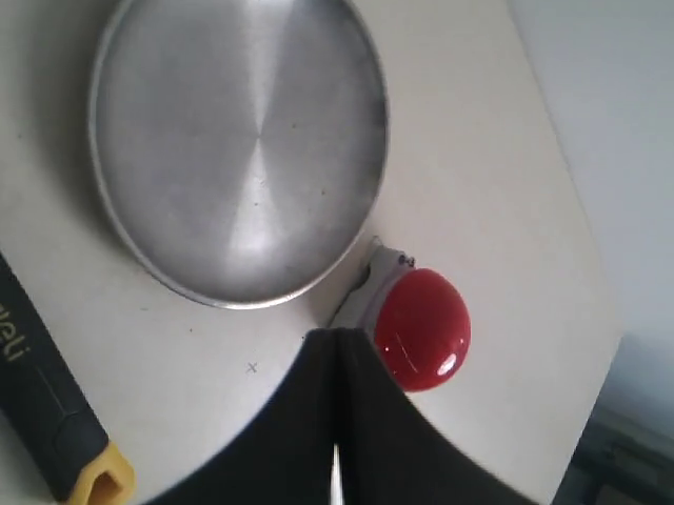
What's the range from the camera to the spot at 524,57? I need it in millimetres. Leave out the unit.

499

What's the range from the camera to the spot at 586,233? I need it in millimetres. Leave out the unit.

703

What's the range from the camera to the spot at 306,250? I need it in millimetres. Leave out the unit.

337

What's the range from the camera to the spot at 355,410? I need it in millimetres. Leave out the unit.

83

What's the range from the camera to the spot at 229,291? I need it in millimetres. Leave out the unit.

296

